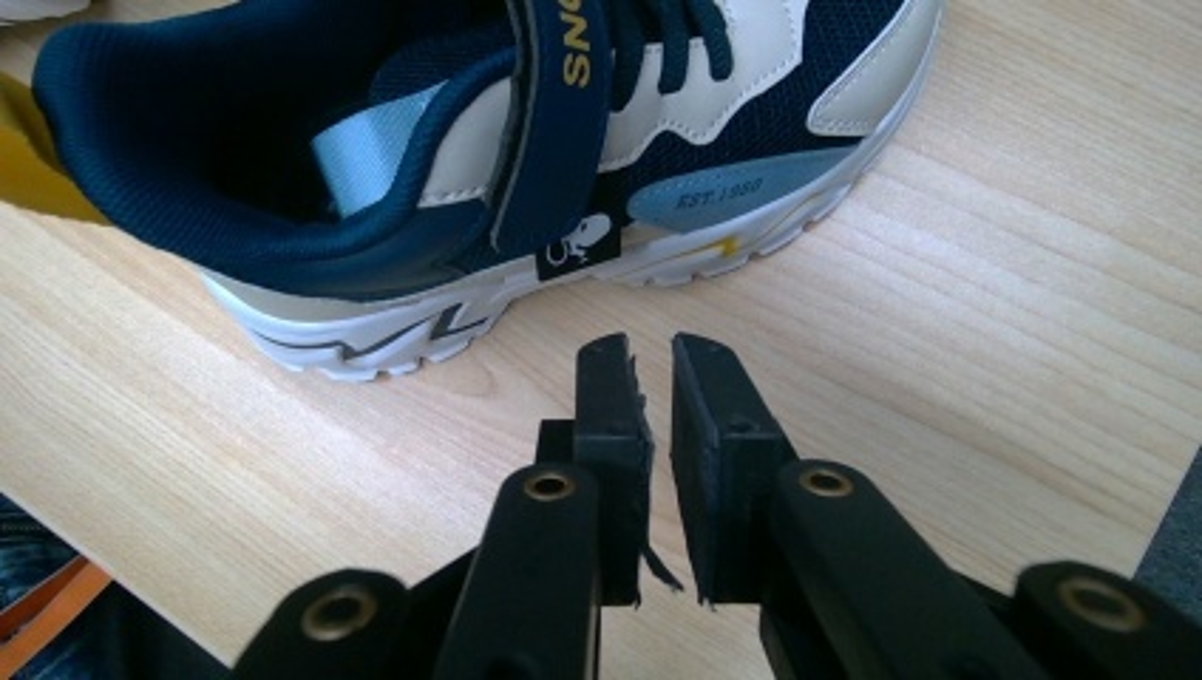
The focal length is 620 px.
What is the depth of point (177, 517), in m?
0.20
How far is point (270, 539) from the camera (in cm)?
19.9
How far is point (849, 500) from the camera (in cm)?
6.7
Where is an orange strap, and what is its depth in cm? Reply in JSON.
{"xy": [38, 616], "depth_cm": 20.0}
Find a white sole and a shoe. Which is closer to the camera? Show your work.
White sole: pixel (355, 341), depth ≈ 17.4 cm
Shoe: pixel (403, 162), depth ≈ 11.4 cm
Depths: 11.4 < 17.4
Closer to the camera: shoe
